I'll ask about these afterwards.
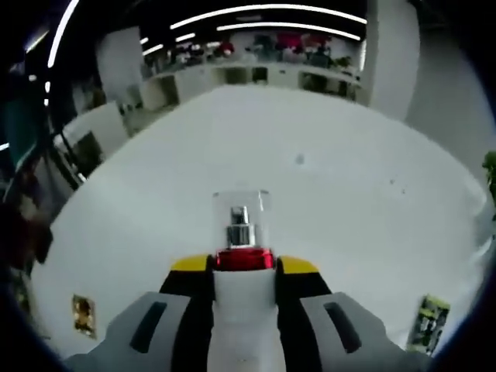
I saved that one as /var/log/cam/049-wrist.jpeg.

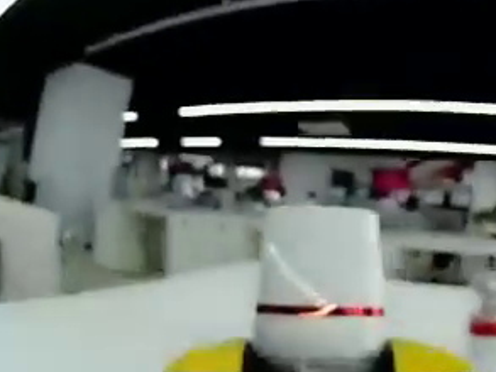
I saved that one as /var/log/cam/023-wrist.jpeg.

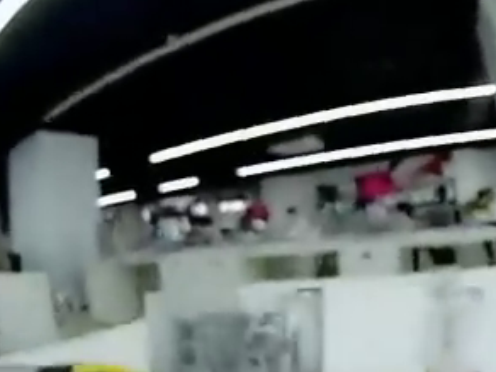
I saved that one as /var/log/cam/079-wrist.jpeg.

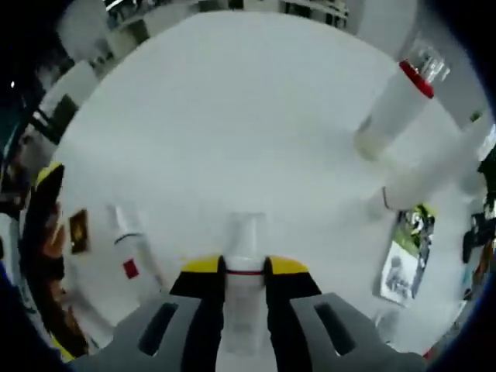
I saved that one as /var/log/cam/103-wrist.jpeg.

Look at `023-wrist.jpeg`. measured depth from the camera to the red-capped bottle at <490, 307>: 217 mm
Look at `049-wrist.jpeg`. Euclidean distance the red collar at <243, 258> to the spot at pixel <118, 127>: 2036 mm
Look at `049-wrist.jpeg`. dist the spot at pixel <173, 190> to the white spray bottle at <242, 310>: 210 mm
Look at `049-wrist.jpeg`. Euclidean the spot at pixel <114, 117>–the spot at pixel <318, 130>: 1970 mm
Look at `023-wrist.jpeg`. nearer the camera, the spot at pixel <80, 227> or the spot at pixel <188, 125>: the spot at pixel <80, 227>
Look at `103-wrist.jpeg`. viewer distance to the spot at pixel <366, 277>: 126 mm
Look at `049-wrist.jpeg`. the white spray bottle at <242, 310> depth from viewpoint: 84 mm
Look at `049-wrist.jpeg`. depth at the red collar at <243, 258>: 97 mm
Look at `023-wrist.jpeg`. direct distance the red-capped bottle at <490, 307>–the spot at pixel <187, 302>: 582 mm
